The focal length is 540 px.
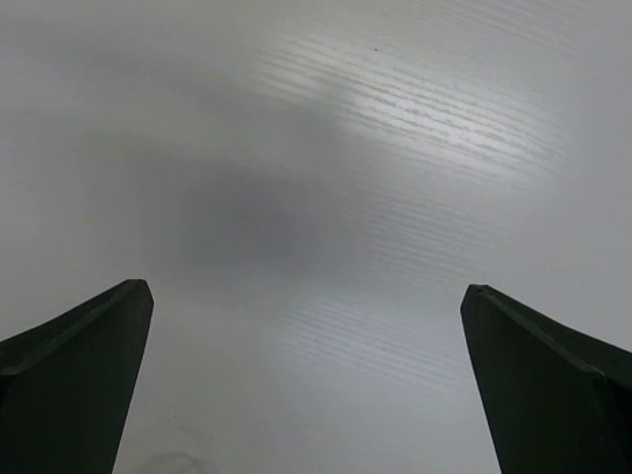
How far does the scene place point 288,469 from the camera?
35.8 centimetres

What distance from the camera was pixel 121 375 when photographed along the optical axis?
0.421 feet

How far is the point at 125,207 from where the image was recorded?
1.041 ft

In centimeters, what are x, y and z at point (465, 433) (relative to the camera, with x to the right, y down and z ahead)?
(9.6, 12.7, 35.0)

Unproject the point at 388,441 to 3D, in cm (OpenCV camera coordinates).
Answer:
(4.7, 13.3, 35.2)

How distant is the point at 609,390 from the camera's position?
78 millimetres

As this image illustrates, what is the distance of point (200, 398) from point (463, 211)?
0.663ft

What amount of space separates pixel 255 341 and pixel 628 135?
25.1 centimetres

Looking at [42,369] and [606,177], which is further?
[606,177]

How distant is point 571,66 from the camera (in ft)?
0.96

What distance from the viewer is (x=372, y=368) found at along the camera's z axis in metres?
0.34

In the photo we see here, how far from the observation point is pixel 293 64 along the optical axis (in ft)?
0.97

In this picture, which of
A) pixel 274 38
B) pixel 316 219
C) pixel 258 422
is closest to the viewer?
pixel 274 38

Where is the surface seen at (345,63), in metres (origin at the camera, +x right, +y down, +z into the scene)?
(0.016, -0.097, 0.296)

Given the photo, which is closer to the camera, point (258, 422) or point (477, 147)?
point (477, 147)

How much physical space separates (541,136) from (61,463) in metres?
0.29

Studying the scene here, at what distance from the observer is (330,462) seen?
0.36 metres

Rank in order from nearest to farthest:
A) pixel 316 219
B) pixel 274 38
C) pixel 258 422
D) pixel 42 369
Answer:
pixel 42 369 < pixel 274 38 < pixel 316 219 < pixel 258 422

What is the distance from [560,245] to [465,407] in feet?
0.39

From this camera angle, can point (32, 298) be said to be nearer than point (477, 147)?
No

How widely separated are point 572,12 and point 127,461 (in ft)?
1.27

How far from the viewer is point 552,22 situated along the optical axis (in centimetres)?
28.9

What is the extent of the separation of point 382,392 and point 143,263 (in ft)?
0.56
